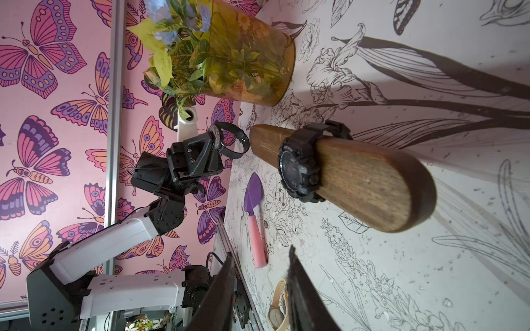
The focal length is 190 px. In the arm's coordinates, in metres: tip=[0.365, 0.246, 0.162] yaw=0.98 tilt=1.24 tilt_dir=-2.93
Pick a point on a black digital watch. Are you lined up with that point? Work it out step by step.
Black digital watch: pixel (299, 168)
Where the gripper would land if lowered straight down: (424, 247)
Gap right in the image ~ -0.035 m
Gap up in the image ~ 0.062 m
Image right, in the arm's axes = (cos(yaw), sin(yaw)) = (cos(0.98), sin(0.98)) = (0.557, 0.830)
Image up, in the arm's axes = (-sin(yaw), cos(yaw)) = (-0.830, 0.557)
Move = gap right * image right + gap up * image up = -0.035 * (0.557, 0.830) + 0.062 * (-0.830, 0.557) = (-0.071, 0.005) m
New position = tip + move = (0.365, 0.246) + (-0.071, 0.005) = (0.294, 0.251) m
Length of the move = sqrt((-0.071)**2 + 0.005**2) = 0.071 m
Lined up (within 0.02 m)? 0.071 >= 0.02, so no
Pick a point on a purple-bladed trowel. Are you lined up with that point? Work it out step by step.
Purple-bladed trowel: pixel (254, 189)
Where the gripper would land if lowered straight down: (424, 247)
Gap right in the image ~ -0.326 m
Gap up in the image ~ 0.081 m
Image right, in the arm's axes = (cos(yaw), sin(yaw)) = (cos(0.98), sin(0.98)) = (0.557, 0.830)
Image up, in the arm's axes = (-sin(yaw), cos(yaw)) = (-0.830, 0.557)
Move = gap right * image right + gap up * image up = -0.326 * (0.557, 0.830) + 0.081 * (-0.830, 0.557) = (-0.249, -0.225) m
New position = tip + move = (0.365, 0.246) + (-0.249, -0.225) = (0.116, 0.021) m
Length of the move = sqrt((-0.249)**2 + (-0.225)**2) = 0.336 m
Lined up (within 0.02 m)? 0.336 >= 0.02, so no
